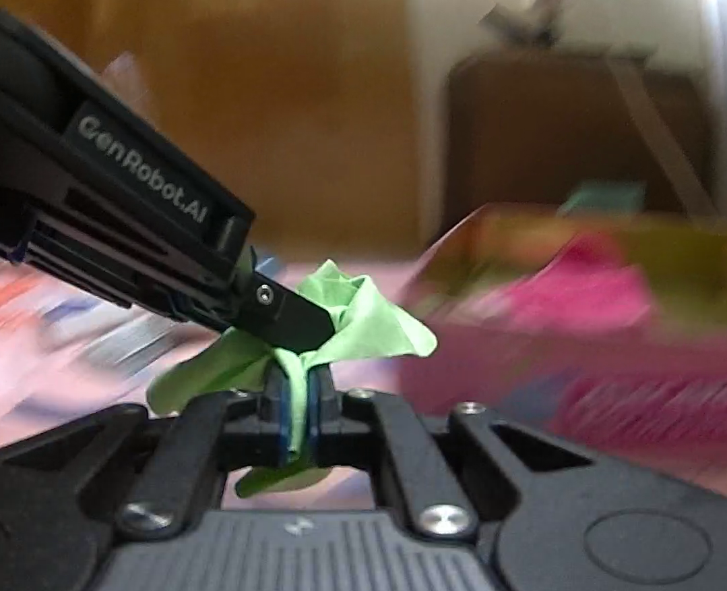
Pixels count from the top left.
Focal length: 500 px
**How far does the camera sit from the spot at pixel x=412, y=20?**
I'd estimate 46.9 centimeters.

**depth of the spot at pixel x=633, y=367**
Estimated at 17.5 centimeters.

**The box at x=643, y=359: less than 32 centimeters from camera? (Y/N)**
Y.

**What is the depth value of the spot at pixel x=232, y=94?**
Maybe 51.3 centimeters.

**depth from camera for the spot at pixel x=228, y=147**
It's about 53.6 centimeters away.

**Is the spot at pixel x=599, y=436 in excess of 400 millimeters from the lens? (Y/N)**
N.

